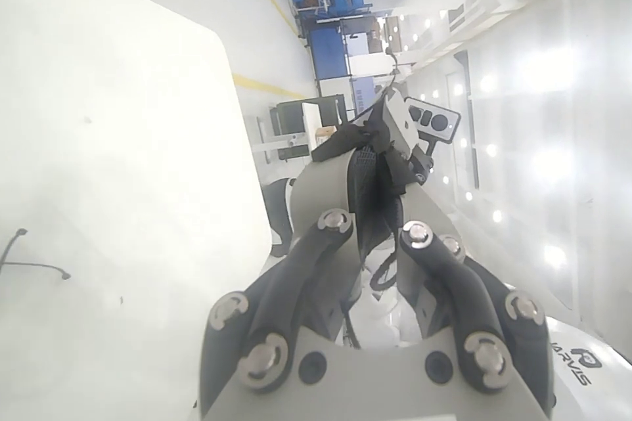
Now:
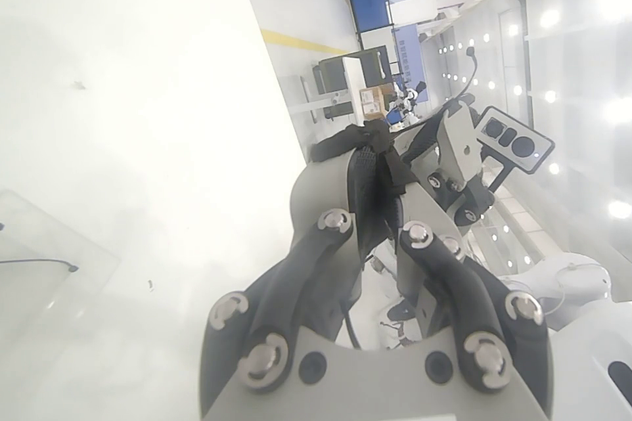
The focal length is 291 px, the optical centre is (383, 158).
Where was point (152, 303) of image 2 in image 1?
[122, 319]
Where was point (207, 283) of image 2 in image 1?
[170, 306]
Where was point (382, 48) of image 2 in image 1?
[340, 96]
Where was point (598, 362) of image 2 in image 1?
hidden
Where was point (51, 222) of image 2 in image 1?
[52, 234]
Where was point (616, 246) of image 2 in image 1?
[554, 290]
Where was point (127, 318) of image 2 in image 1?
[101, 330]
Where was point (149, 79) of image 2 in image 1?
[140, 116]
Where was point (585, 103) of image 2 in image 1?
[520, 156]
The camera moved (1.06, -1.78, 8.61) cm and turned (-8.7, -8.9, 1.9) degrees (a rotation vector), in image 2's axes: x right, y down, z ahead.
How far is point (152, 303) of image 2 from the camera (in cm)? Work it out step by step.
In image 1: (122, 319)
Lens distortion: small
Corrected for the turn = (122, 319) rotated by (8.7, 8.9, -1.9) degrees = (211, 258)
Shift in x = 211 - 152 = 59 px
Pixels from centre = 211 - 383 = -172 px
Depth = (focal length * move right - pixels from centre * move ahead) / shift = (291 * 1.06 - (-172) * 8.61) / 59 = (308.46 - (-1480.92)) / 59 = 1789.38 / 59 = 30.3 cm
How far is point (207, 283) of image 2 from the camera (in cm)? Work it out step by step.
In image 1: (170, 306)
Lens distortion: small
Corrected for the turn = (170, 306) rotated by (8.7, 8.9, -1.9) degrees = (246, 249)
Shift in x = 246 - 207 = 39 px
Pixels from centre = 246 - 383 = -137 px
Depth = (focal length * move right - pixels from centre * move ahead) / shift = (291 * 1.06 - (-137) * 8.61) / 39 = (308.46 - (-1179.57)) / 39 = 1488.03 / 39 = 38.2 cm
